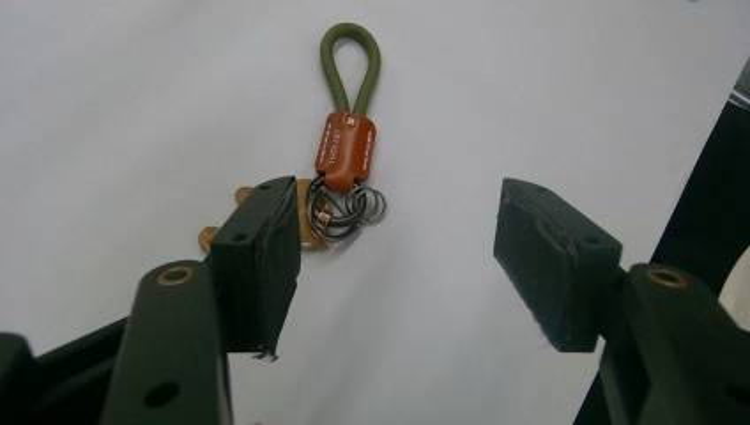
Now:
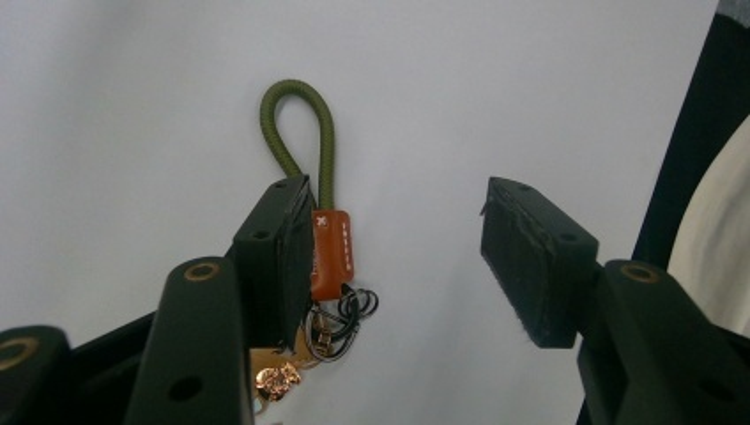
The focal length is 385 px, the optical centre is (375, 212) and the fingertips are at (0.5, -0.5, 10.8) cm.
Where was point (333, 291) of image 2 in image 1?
[345, 181]
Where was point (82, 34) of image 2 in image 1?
out of view
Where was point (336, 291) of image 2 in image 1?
[348, 182]
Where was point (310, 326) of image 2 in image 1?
[312, 204]
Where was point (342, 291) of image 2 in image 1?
[352, 184]
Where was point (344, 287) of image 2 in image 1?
[355, 181]
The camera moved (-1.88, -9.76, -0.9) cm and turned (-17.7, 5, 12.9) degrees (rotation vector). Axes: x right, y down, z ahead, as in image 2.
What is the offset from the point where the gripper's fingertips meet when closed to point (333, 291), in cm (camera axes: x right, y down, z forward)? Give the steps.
In image 1: (345, 181)
Lens distortion: small
With the camera's turn undone = (345, 181) rotated by (17.7, -5, -12.9) degrees = (286, 66)
Disparity in y = 66 - 291 = -225 px
Pixels from centre = 66 - 212 = -146 px
Depth = (focal length * move down - pixels from centre * move ahead) / disparity = (385 * (-9.76) - (-146) * (-0.9)) / (-225) = (-3757.6 - 131.4) / (-225) = -3889 / (-225) = 17.3 cm
Right of the camera = (x - centre x) * depth / focal length = (333 - 375) * 17.3 / 385 = -1.9 cm
Down from the camera = (y - centre y) * depth / focal length = (291 - 212) * 17.3 / 385 = 3.5 cm
From the fingertips = (right, down, depth) - fingertips = (-1.9, 3.5, 17.3) - (0.5, -0.5, 10.8) = (-2.4, 4.0, 6.5) cm
Between the fingers? no
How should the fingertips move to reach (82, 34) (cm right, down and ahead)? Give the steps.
In image 1: out of view, so can't triangulate
Depth: about 17.8 cm
Right of the camera: about -13.7 cm
Down from the camera: about -8.3 cm
From the fingertips = (right, down, depth) - fingertips = (-13.7, -8.3, 17.8) - (0.5, -0.5, 10.8) = (-14.2, -7.8, 7.0) cm
Between the fingers? no
